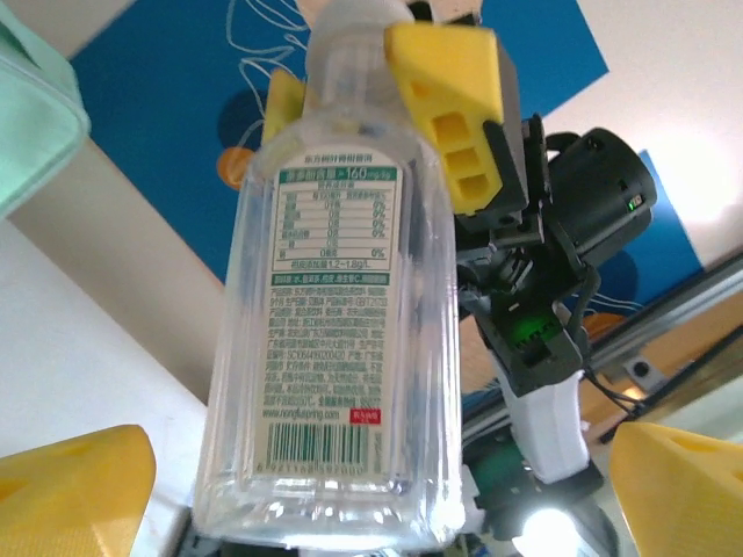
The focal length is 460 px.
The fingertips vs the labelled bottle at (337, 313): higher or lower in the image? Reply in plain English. The fingertips are lower in the image.
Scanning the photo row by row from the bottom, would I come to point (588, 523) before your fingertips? Yes.
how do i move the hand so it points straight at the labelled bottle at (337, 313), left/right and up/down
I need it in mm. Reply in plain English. 9 mm to the left and 22 mm up to line up with the labelled bottle at (337, 313).
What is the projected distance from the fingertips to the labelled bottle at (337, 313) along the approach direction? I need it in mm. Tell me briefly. 16 mm in the pointing direction.
